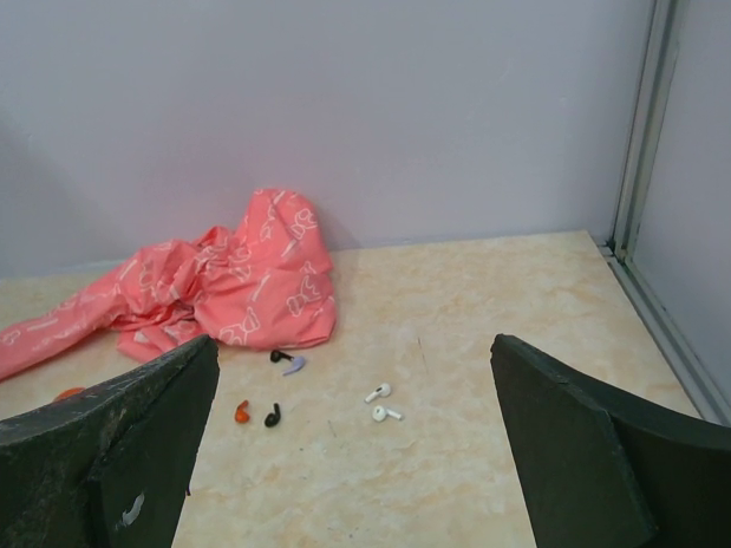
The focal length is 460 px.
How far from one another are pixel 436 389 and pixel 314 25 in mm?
500

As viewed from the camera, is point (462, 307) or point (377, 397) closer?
point (377, 397)

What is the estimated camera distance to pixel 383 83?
2.165 feet

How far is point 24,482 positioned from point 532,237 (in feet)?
2.514

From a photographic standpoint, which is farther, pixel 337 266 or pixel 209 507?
pixel 337 266

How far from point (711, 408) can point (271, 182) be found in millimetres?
656

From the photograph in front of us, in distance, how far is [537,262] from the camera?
0.693 metres

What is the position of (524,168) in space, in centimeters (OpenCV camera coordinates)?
(24.5, -16.2, 70.9)

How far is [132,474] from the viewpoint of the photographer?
92 mm

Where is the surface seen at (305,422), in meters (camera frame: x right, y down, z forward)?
(-0.067, 0.165, 0.513)

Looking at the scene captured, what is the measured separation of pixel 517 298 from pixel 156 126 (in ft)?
1.992

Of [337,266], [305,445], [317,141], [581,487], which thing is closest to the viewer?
[581,487]

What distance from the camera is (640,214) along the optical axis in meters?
0.690

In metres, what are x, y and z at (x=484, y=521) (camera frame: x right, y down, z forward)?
(0.103, 0.215, 0.394)

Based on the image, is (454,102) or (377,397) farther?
(454,102)

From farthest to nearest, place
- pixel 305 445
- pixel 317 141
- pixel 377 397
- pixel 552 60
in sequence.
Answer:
1. pixel 317 141
2. pixel 552 60
3. pixel 377 397
4. pixel 305 445

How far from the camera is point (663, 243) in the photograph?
62.6 cm

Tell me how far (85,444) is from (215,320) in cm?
57.2

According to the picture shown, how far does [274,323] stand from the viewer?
59.6 centimetres

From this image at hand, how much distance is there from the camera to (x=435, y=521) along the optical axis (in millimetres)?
402

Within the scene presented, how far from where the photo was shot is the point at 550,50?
0.614m

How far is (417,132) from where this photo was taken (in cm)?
69.4

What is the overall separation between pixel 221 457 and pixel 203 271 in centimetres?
26.2
